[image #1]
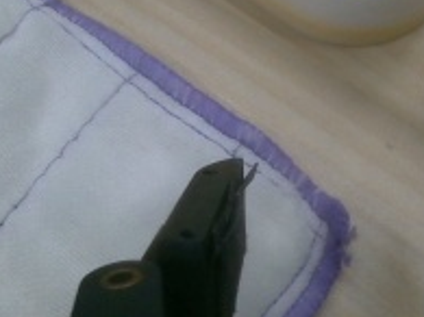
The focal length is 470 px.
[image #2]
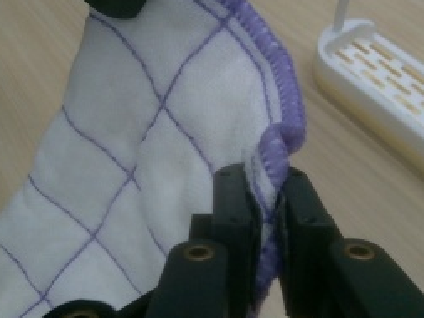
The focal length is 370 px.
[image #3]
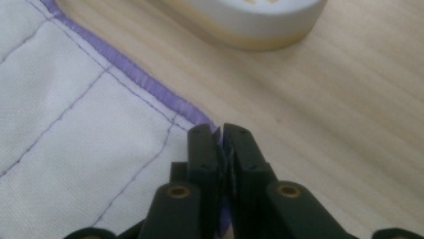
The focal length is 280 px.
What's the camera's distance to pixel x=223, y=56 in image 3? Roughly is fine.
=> Somewhere near 14 cm.
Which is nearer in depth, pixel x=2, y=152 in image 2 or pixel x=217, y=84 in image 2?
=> The nearer one is pixel x=217, y=84 in image 2.
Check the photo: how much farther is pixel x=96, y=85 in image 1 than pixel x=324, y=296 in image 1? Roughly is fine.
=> Estimated 4 cm.
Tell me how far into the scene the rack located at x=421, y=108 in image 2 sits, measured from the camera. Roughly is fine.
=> 25 cm, roughly.
